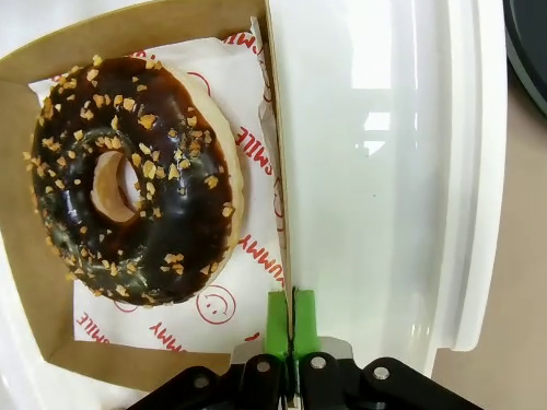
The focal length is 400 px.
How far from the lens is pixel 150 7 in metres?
0.11

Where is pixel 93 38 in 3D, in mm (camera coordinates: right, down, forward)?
(-66, -61, 126)

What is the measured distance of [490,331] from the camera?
0.15 meters

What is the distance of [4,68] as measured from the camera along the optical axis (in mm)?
128

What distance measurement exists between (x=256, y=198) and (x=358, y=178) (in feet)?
0.13

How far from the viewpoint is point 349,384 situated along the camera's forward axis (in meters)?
0.10

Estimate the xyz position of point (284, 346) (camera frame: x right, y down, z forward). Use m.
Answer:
(0.004, 0.041, 0.111)

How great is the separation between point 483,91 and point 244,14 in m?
0.08

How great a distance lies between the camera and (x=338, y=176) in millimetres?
144

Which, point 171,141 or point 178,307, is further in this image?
point 178,307

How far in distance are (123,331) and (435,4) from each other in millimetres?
191

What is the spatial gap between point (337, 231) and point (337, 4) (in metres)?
0.08

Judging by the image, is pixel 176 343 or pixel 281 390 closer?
pixel 281 390

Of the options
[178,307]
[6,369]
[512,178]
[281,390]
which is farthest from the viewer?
[6,369]

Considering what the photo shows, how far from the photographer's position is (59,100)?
0.12 m

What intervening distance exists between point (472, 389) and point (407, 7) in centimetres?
17.3

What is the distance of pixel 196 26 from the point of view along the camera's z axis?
0.13m

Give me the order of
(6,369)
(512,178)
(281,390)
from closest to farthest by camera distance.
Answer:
(281,390), (512,178), (6,369)

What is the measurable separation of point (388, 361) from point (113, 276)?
95 mm

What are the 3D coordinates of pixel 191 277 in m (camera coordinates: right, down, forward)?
(-0.027, 0.024, 0.131)

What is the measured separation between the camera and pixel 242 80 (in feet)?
0.46

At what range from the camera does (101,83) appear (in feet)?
0.39

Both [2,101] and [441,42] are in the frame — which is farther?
[2,101]
